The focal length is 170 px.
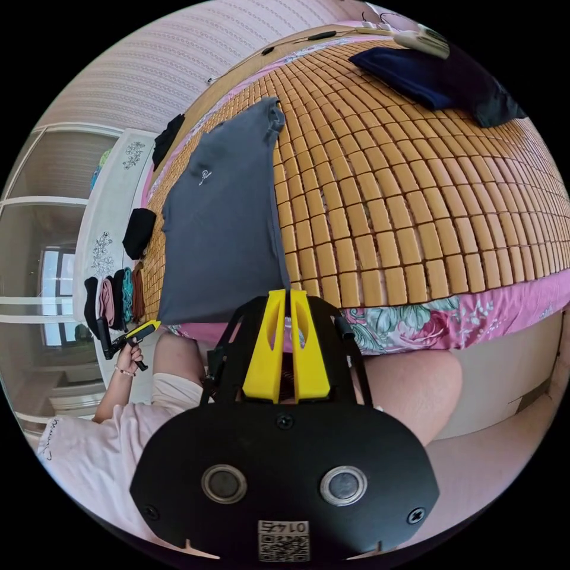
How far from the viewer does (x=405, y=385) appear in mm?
148

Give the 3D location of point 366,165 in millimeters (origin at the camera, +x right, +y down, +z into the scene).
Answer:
(118, -179, 180)

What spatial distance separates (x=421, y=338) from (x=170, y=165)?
1.375m

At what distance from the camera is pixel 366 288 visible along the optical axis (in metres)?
0.192

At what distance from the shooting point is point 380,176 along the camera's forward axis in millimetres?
171

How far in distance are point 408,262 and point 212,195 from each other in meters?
0.416

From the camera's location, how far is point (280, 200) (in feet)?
0.861

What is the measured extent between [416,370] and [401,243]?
6.24 inches

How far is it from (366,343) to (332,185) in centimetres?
23.2

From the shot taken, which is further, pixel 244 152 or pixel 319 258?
pixel 244 152

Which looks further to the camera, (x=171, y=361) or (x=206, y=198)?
(x=171, y=361)

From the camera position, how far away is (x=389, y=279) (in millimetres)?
176

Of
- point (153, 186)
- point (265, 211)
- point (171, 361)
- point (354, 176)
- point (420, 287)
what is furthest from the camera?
point (153, 186)

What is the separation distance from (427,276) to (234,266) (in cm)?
30.2

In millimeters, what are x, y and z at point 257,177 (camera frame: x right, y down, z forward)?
(-49, -219, 274)

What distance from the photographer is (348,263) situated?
0.671 ft

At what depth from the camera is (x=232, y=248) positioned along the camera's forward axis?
0.305m

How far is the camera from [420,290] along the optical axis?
154 mm

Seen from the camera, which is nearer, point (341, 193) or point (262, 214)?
point (341, 193)

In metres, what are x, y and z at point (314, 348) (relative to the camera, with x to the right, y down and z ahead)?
(0.015, 0.027, 0.075)

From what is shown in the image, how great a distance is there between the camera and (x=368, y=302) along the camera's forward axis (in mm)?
190

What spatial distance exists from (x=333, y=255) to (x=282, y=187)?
0.155m

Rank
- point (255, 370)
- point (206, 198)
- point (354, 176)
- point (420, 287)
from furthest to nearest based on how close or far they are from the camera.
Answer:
1. point (206, 198)
2. point (354, 176)
3. point (420, 287)
4. point (255, 370)
